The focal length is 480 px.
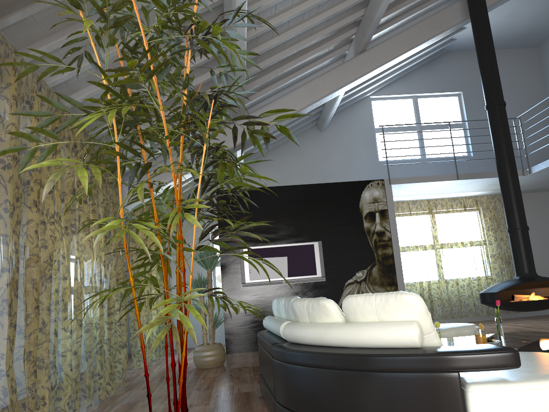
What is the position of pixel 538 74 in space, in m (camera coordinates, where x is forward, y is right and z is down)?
(10.54, 5.84, -2.92)

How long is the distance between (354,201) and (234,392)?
4.44 meters

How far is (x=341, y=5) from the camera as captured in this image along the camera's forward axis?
5602 millimetres

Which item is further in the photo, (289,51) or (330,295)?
(330,295)

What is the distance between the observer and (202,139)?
2.10m

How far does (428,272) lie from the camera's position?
18380 mm

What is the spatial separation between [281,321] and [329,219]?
4.64 meters

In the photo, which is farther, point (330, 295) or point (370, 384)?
point (330, 295)

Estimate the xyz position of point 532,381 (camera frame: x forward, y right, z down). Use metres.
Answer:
(2.00, 1.08, 0.74)

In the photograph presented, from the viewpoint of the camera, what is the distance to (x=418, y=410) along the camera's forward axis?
2.09 metres

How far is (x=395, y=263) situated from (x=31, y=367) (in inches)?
289

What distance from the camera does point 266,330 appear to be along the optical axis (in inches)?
171

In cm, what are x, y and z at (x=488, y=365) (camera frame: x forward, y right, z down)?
(202, 91, 68)

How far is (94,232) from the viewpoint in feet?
5.49

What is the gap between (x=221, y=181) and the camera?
71.4 inches

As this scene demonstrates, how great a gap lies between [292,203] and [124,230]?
6217mm

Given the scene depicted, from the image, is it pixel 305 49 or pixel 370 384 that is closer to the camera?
pixel 370 384

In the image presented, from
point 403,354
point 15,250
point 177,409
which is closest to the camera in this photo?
point 177,409

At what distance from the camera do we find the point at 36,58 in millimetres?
1935

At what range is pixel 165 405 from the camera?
3.95 m

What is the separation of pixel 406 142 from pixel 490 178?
7.50ft

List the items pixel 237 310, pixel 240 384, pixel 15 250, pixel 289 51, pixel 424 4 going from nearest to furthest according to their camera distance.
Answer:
pixel 237 310
pixel 240 384
pixel 289 51
pixel 424 4
pixel 15 250

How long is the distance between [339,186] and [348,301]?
556 centimetres
